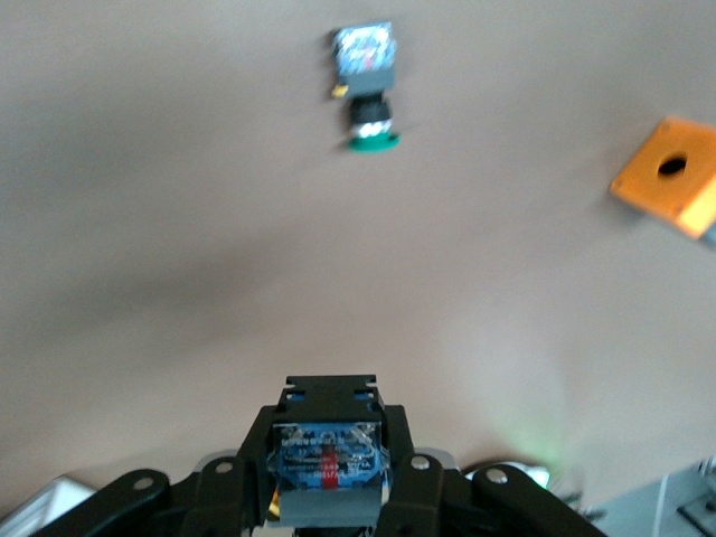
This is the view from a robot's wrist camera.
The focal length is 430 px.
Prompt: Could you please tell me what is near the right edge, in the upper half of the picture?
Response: An orange block with a dark hole

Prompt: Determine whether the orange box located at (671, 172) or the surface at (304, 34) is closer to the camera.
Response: It looks like the surface at (304, 34) is nearer.

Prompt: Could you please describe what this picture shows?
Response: A black robotic gripper, seen from its own camera, faces a plain greyish-beige surface with an orange block and a small device with a green end on it.

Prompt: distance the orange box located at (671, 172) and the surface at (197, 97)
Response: I'd say 14.5 in.

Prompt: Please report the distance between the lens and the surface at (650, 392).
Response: 23.0 in or so.

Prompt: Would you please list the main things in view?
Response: Gripper, orange block, small electronic device, pale surface

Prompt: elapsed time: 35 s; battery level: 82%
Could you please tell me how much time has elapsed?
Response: The elapsed time is 35 seconds.

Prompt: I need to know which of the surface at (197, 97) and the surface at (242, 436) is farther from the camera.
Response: The surface at (242, 436) is further.

